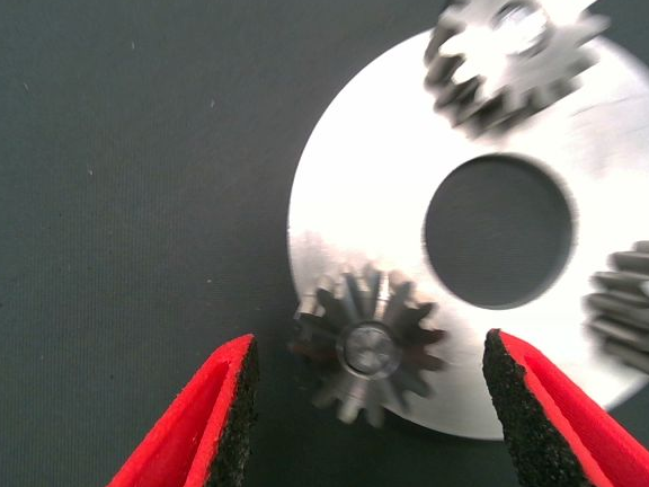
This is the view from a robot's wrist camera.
- Less than 0.1 m from the camera: is that where the spot at (540, 431) is? Yes or no?
- Yes
- Less than 0.06 m from the camera: is that where the gear at pixel (366, 352) is? Yes or no?
- No
- Less than 0.2 m from the camera: is that where the spot at (129, 237) is? Yes or no?
- Yes
- Less than 0.27 m from the camera: is that where the spot at (504, 247) is? Yes or no?
- Yes
- Less than 0.27 m from the camera: is that where the spot at (628, 156) is? Yes or no?
- Yes
- Less than 0.045 m from the camera: is that where the spot at (210, 384) is? Yes or no?
- No
